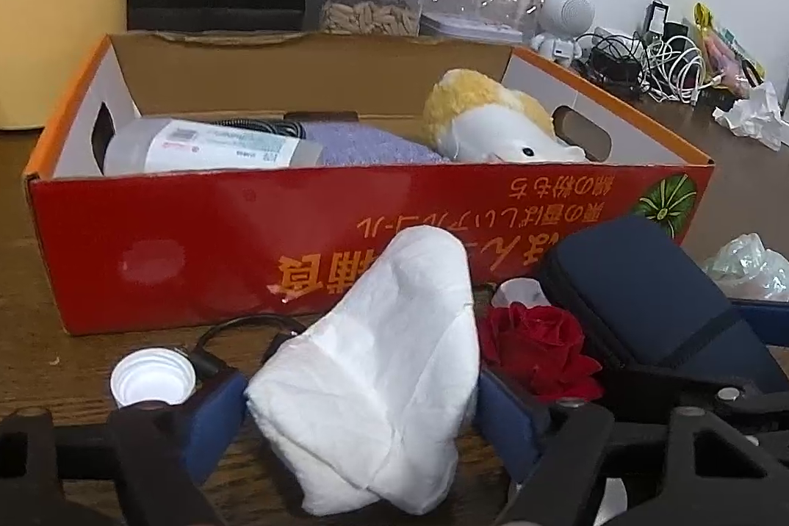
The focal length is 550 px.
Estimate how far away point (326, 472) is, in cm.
13.6
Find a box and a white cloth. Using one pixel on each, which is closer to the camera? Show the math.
Box: pixel (152, 251), depth ≈ 18.4 cm
White cloth: pixel (364, 400), depth ≈ 14.3 cm
Compare the depths: 14.3 < 18.4
Answer: white cloth
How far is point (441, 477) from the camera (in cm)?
13.6
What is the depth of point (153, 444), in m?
0.08
